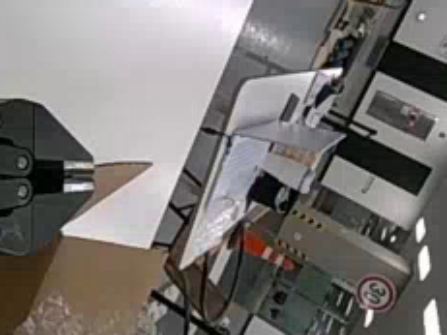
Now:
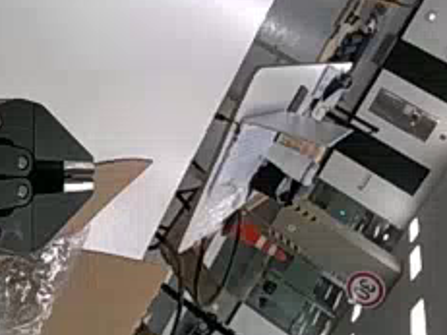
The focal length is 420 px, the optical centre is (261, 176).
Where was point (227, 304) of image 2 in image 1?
[239, 318]
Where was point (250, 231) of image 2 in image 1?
[255, 242]
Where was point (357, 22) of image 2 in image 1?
[346, 27]
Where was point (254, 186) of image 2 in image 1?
[252, 198]
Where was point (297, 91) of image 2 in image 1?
[287, 100]
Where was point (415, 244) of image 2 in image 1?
[422, 245]
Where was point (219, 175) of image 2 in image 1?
[214, 189]
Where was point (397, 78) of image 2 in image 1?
[392, 79]
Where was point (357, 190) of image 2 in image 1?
[360, 194]
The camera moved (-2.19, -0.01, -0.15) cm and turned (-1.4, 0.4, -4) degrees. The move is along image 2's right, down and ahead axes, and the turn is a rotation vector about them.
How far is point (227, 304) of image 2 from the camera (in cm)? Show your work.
Same point in image 1: (239, 318)
Lens distortion: small
Corrected for the turn = (239, 318) rotated by (1.4, -0.4, 4) degrees = (227, 305)
Disparity in y = 305 - 304 = 1 px, too small to triangulate
Estimated depth ≈ 907.0 cm
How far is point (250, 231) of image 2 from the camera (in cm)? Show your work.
Same point in image 1: (255, 242)
Lens distortion: small
Corrected for the turn = (255, 242) rotated by (1.4, -0.4, 4) degrees = (248, 231)
Disparity in x = 248 - 250 = -2 px, too small to triangulate
Estimated depth ≈ 509.9 cm
